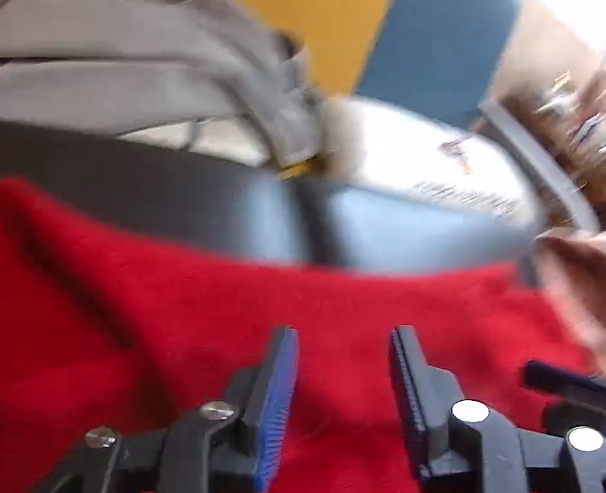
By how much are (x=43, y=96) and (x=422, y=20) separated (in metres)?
0.73

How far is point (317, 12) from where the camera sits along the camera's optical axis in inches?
26.27

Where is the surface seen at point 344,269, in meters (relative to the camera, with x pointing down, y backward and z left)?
(0.015, -0.248, -0.026)

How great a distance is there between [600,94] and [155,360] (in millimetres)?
1725

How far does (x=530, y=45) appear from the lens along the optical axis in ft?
3.46

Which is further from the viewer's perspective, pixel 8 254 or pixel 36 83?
pixel 36 83

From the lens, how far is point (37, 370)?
13.1cm

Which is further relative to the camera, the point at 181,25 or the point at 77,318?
the point at 181,25

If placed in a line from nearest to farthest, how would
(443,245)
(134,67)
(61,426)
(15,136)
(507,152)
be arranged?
(61,426), (15,136), (443,245), (134,67), (507,152)

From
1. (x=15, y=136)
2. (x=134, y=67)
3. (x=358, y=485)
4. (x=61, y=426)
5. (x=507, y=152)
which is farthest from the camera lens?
(x=507, y=152)

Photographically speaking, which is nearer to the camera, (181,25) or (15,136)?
(15,136)

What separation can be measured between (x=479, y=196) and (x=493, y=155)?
0.16 meters

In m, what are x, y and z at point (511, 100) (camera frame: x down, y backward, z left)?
(-0.513, -1.183, -0.729)

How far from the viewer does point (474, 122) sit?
90.1 centimetres

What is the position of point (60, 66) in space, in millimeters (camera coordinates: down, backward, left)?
(-213, -382, 305)

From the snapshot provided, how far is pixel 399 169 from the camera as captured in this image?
597 mm

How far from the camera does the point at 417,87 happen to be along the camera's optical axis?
2.657 ft

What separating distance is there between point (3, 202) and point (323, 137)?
1.889 feet

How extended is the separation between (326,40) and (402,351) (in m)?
0.74

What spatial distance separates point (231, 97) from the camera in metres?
0.52

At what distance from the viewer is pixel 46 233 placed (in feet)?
0.52

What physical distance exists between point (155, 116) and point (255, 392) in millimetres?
444

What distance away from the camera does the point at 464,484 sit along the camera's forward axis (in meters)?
0.07
